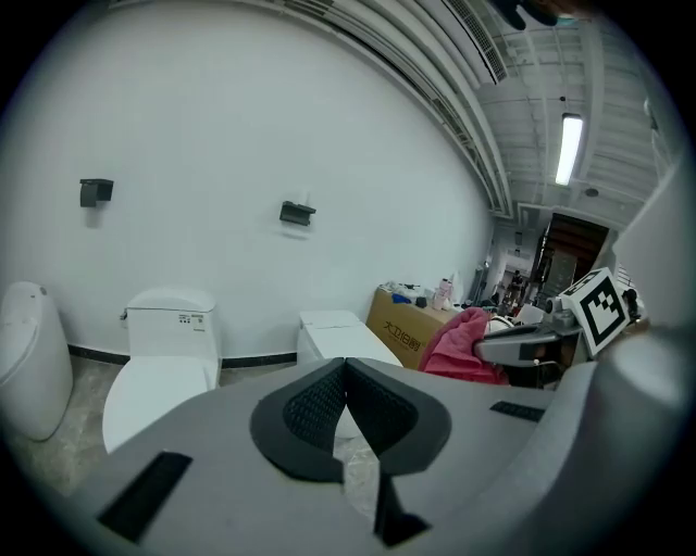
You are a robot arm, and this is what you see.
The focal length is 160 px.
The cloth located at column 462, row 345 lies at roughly 17.5 cm from the camera.
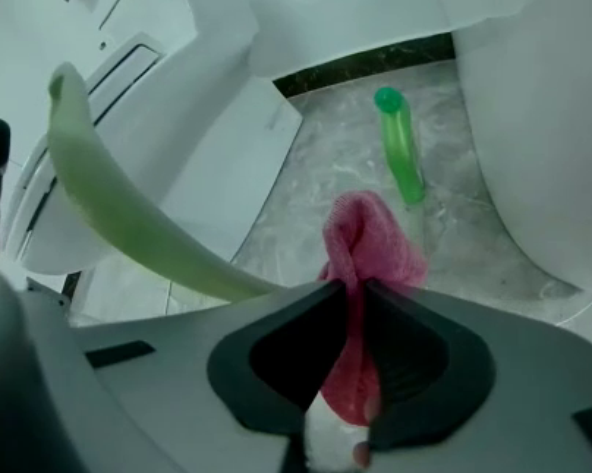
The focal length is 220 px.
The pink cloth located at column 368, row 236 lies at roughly 10.5 cm from the camera.
